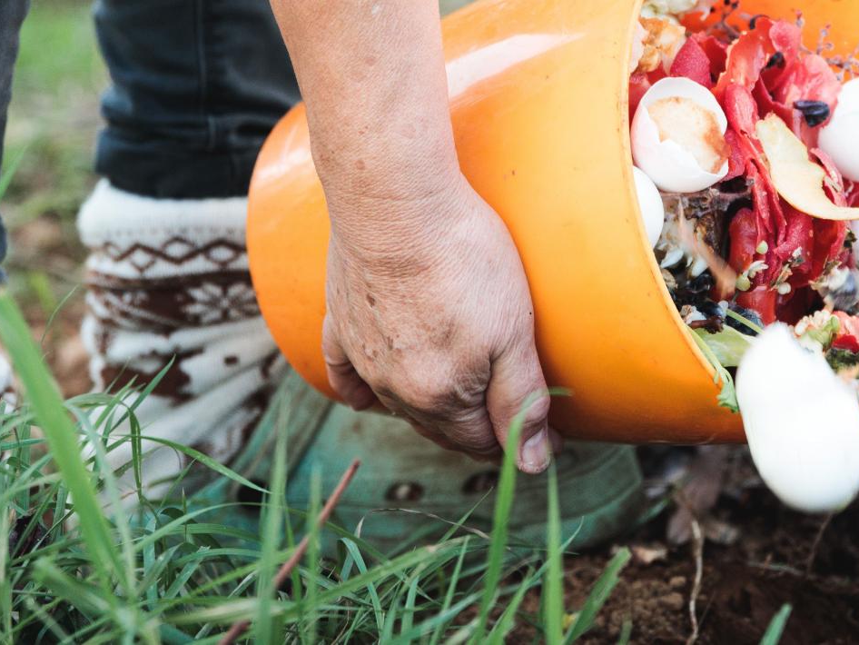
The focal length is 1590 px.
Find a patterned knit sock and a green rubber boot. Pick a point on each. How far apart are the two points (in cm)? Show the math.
Patterned knit sock: at (177, 324), depth ≈ 70.9 cm
Green rubber boot: at (433, 478), depth ≈ 66.6 cm
Difference across the image ≈ 13.4 cm
Depth difference = 70.9 − 66.6 = 4.3 cm
Distance = √(difference across the image² + depth difference²) = √(13.4² + 4.3²) = 14.1 cm
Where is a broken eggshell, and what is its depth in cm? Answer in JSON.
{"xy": [801, 422], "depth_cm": 46.4}
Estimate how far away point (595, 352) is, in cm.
48.8
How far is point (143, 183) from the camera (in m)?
0.702
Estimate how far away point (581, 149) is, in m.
0.470
